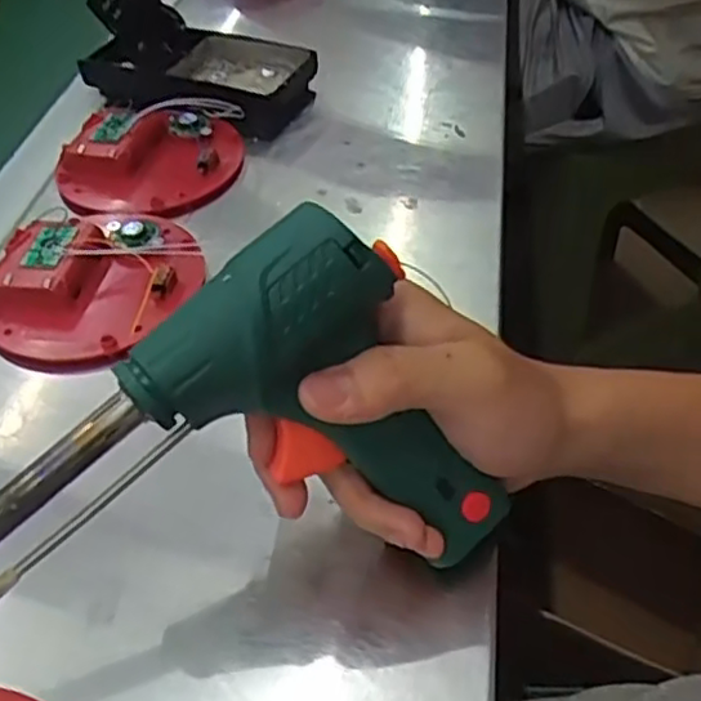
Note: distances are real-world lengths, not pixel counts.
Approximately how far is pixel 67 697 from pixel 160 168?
318 mm

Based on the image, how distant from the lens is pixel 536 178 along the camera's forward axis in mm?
1092

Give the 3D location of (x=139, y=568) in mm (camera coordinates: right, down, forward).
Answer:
(-110, 114, 419)

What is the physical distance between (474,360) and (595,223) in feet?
3.476

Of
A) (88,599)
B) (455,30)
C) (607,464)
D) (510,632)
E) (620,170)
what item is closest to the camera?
(607,464)

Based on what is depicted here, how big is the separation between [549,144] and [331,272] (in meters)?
0.835

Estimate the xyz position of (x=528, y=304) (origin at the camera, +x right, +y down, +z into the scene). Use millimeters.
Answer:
(327, -84, 1471)

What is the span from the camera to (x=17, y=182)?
54.5 cm

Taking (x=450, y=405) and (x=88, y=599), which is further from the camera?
(x=88, y=599)

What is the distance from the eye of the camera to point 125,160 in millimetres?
522

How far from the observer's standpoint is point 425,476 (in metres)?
0.293

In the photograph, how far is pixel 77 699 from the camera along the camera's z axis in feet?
1.239

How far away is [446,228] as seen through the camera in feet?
1.539

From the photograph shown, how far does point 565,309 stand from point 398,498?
4.173ft

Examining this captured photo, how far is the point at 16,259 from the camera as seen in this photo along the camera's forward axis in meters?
0.441

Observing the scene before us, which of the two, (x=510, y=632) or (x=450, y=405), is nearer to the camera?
(x=450, y=405)

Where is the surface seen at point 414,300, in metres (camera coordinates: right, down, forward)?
(0.023, -0.018, 0.290)

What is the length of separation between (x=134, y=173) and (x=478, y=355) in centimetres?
32.9

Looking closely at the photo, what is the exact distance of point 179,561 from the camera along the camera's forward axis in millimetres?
425

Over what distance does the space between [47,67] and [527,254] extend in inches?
30.13

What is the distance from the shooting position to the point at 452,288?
44.9 centimetres

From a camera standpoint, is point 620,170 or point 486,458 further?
point 620,170

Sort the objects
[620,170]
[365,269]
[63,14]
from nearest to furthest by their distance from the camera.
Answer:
[365,269] < [63,14] < [620,170]
